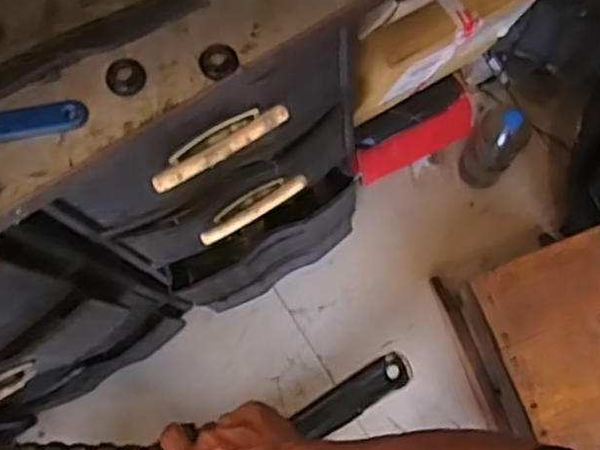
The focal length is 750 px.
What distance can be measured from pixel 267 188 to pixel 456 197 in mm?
607

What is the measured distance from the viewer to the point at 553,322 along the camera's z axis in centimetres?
97.1

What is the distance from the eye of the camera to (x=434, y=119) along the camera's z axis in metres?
1.280

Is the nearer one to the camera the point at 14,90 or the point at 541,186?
the point at 14,90

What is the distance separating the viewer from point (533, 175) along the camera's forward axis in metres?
1.406

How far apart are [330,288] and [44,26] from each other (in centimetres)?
87.9

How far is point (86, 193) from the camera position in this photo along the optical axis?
712mm

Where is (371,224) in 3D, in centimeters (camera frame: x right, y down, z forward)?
(13.9, -0.3, 142.1)

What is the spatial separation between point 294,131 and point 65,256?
27.1 cm

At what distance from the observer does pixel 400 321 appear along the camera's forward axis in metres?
1.392

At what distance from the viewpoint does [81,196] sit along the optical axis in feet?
2.344

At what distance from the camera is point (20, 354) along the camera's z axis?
0.876m

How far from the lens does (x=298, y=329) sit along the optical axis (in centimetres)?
139.6

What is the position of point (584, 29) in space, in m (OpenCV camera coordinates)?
(0.440, -0.302, 1.108)

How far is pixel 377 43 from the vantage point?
918 millimetres

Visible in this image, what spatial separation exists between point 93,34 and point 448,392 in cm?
97.4

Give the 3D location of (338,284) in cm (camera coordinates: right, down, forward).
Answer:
(7.6, 10.9, 140.8)

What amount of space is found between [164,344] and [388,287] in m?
0.418

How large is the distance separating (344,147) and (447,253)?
500 millimetres
